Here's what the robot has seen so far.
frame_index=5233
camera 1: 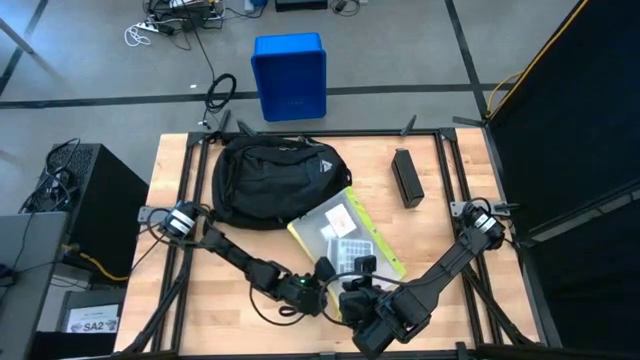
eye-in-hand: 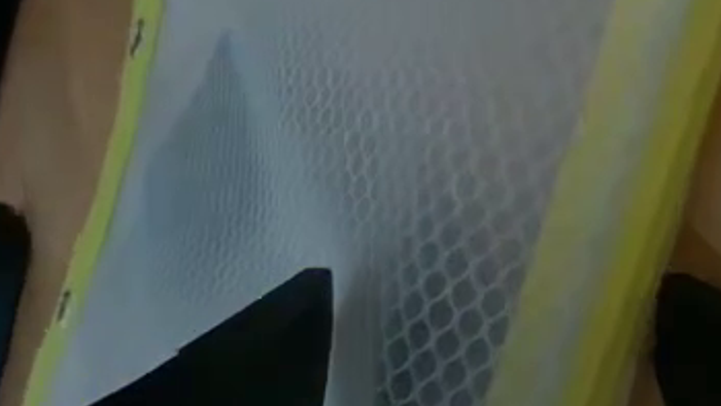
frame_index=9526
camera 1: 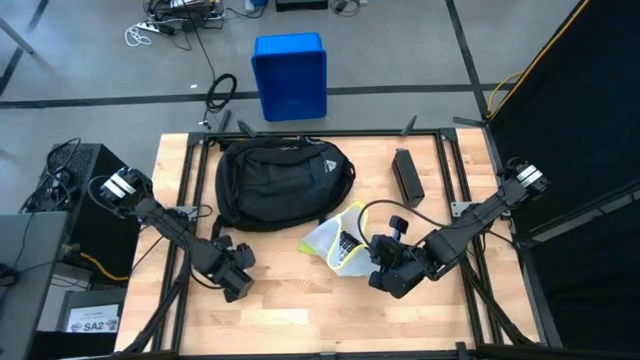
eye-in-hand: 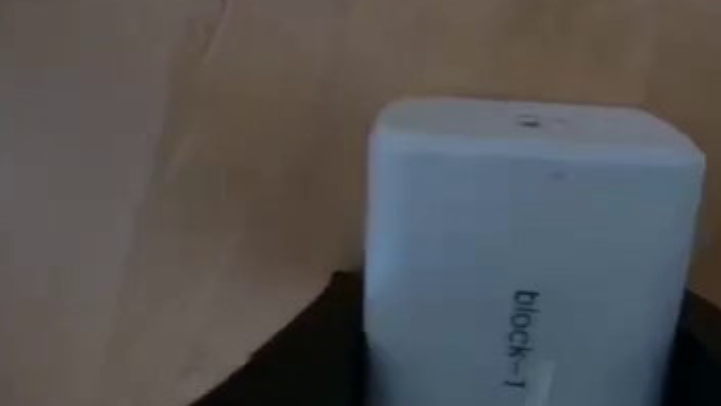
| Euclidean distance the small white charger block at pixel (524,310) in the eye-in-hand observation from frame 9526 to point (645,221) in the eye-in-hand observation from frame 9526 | 18mm |
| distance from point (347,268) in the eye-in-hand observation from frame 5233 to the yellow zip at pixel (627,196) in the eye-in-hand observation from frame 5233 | 63mm |
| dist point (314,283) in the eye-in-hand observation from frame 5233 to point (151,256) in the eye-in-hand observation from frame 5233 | 133mm |
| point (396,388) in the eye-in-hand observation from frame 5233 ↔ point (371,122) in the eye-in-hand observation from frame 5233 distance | 54mm |
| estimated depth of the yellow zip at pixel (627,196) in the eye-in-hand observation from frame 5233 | 96mm |
